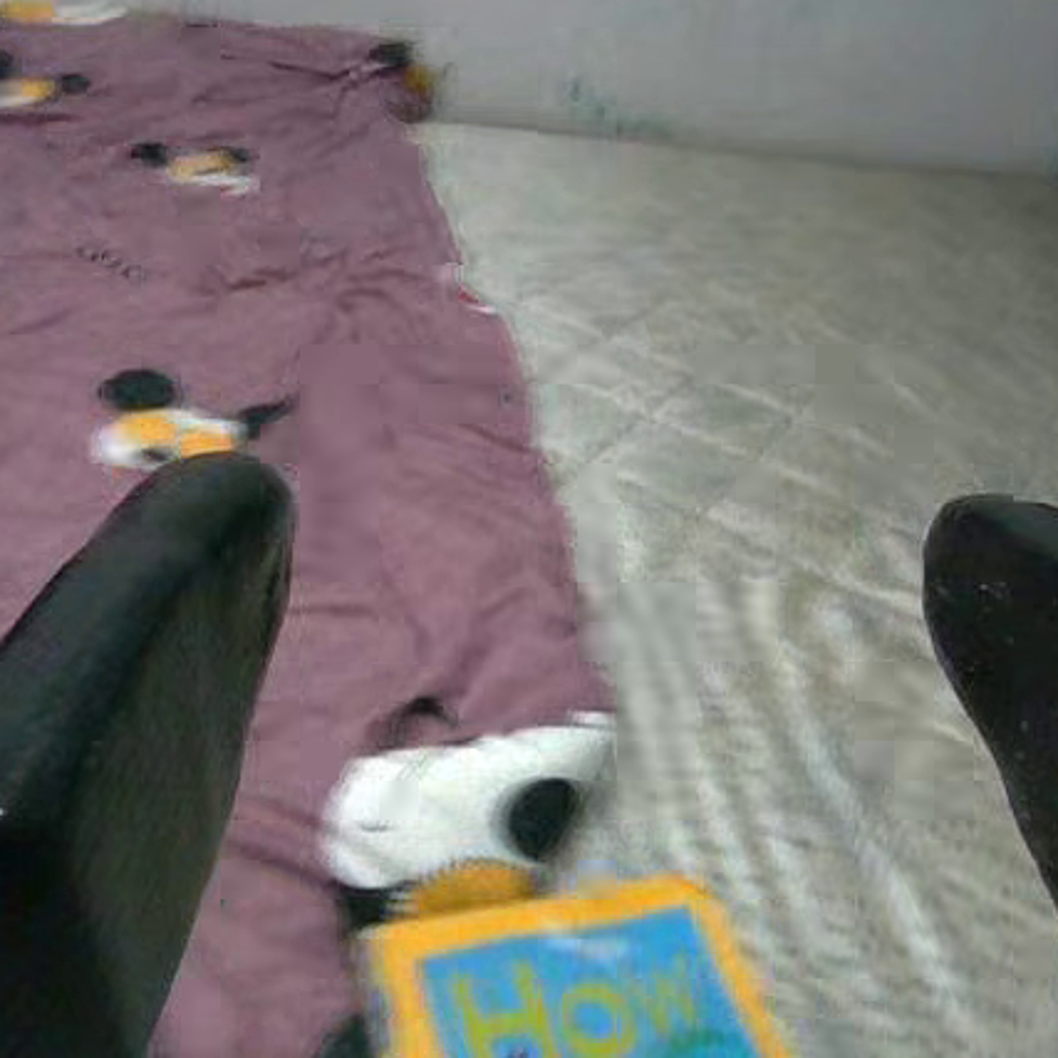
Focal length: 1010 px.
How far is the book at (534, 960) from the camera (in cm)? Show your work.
True size ~ 17.3 cm
Edges: (362, 960), (747, 960)
Size in pixels = 747 - 362 = 385 px
Depth = focal length * true size / size in pixels = 1010 * 17.3 / 385 = 45.4 cm
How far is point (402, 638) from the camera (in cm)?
54.9
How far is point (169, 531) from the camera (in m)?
0.079
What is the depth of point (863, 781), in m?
0.556
